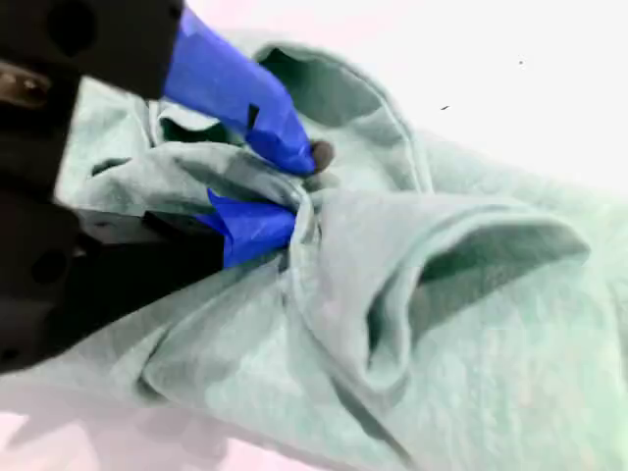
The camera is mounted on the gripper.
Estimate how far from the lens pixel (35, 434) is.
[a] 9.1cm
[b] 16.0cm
[b] 16.0cm
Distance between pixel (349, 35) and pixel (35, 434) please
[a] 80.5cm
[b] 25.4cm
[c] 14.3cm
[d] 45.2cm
[b] 25.4cm
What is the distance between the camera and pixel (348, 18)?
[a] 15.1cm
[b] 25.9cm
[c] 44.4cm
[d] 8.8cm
[b] 25.9cm
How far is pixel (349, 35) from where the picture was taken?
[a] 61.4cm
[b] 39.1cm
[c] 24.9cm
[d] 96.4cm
[c] 24.9cm
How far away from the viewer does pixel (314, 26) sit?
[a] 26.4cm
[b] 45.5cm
[a] 26.4cm
